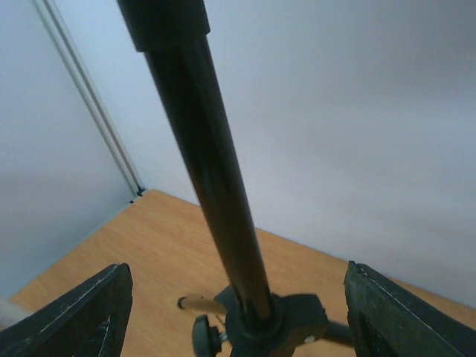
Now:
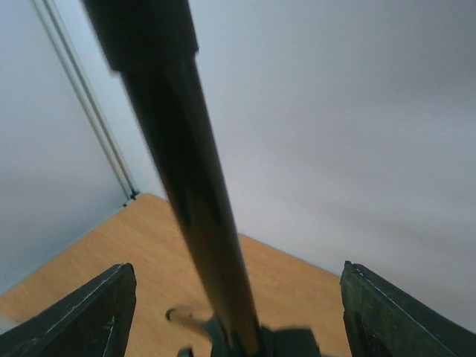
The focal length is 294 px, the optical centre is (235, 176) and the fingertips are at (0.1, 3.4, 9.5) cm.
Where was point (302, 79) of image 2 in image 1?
[302, 74]
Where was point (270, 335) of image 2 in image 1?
[280, 304]
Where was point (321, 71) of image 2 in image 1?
[320, 64]
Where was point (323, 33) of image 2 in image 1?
[319, 28]
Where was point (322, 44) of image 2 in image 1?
[319, 38]
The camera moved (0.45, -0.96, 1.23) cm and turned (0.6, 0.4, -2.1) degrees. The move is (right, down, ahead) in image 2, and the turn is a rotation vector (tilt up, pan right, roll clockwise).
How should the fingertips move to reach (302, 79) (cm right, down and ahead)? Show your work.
In image 1: (302, 74)
Lens distortion: small
Corrected for the turn = (302, 74) rotated by (-0.6, -0.4, 2.1) degrees = (303, 80)
Shift in x = 303 - 302 = 1 px, too small to triangulate
Depth ~ 31.5 cm
Right of the camera = (x - centre x) * depth / focal length = (302 - 235) * 31.5 / 294 = 7.2 cm
Down from the camera = (y - centre y) * depth / focal length = (79 - 176) * 31.5 / 294 = -10.4 cm
From the fingertips = (right, down, depth) - fingertips = (7.2, -10.4, 31.5) - (0.1, 3.4, 9.5) = (7.1, -13.8, 22.0) cm
Between the fingers? no
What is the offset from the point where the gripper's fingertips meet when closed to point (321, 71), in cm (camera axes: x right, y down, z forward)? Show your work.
In image 1: (320, 64)
Lens distortion: small
Corrected for the turn = (320, 64) rotated by (-0.6, -0.4, 2.1) degrees = (321, 71)
Shift in x = 321 - 321 = 0 px, too small to triangulate
Depth ~ 29.6 cm
Right of the camera = (x - centre x) * depth / focal length = (321 - 235) * 29.6 / 294 = 8.7 cm
Down from the camera = (y - centre y) * depth / focal length = (71 - 176) * 29.6 / 294 = -10.6 cm
From the fingertips = (right, down, depth) - fingertips = (8.7, -10.6, 29.6) - (0.1, 3.4, 9.5) = (8.6, -14.0, 20.1) cm
Between the fingers? no
